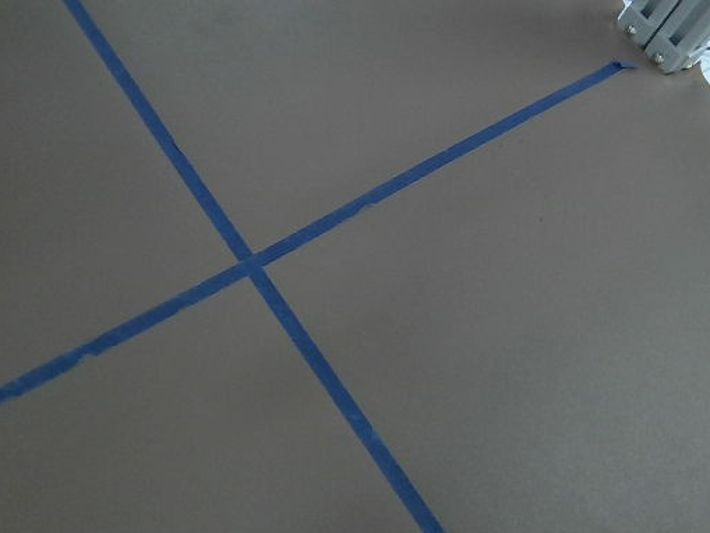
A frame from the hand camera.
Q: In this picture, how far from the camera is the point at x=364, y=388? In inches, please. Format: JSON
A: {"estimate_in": 14.4}
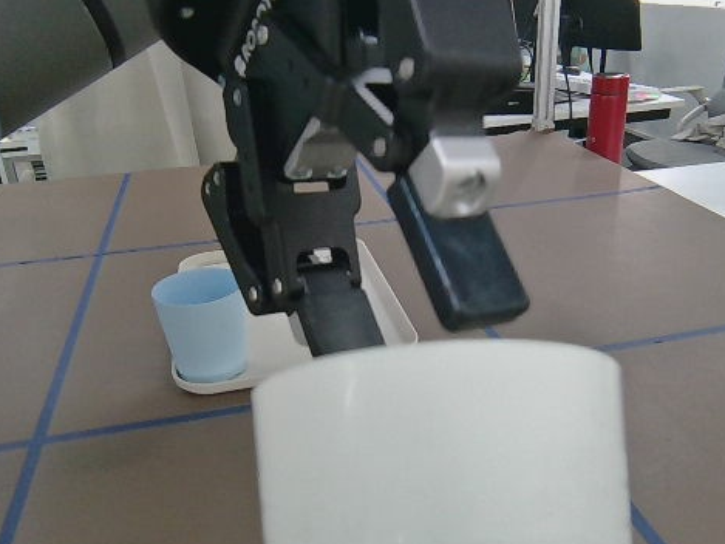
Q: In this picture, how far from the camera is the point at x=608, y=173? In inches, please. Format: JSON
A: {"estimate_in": 44.4}
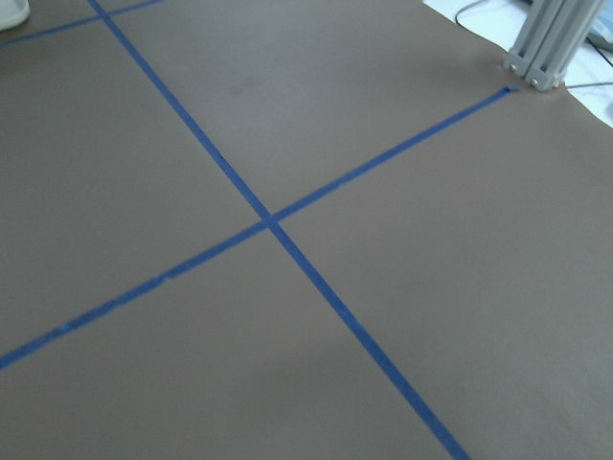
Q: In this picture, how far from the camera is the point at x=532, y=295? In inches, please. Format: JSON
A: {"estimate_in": 14.8}
